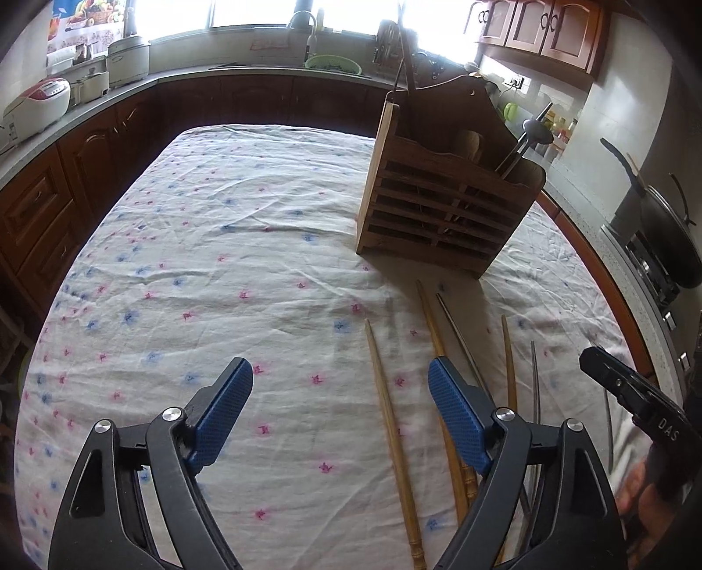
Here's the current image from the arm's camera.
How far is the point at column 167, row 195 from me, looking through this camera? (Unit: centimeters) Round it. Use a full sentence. Looking through the camera, the point at column 167, row 195 is about 26cm away.
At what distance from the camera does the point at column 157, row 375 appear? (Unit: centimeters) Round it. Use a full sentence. The distance between the lens and the point at column 157, row 375 is 14cm.
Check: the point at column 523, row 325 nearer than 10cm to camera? no
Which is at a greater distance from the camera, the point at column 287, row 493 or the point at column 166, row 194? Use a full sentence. Ranking the point at column 287, row 493 and the point at column 166, row 194 by depth, the farther comes out as the point at column 166, row 194.
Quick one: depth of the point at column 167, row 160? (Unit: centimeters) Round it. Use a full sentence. The point at column 167, row 160 appears at a camera distance of 32cm.
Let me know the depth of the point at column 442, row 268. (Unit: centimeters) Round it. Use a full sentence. The photo places the point at column 442, row 268 at a depth of 26cm.
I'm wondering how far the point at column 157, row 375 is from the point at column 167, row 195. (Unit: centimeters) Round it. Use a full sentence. The estimated distance from the point at column 157, row 375 to the point at column 167, row 195 is 22cm.
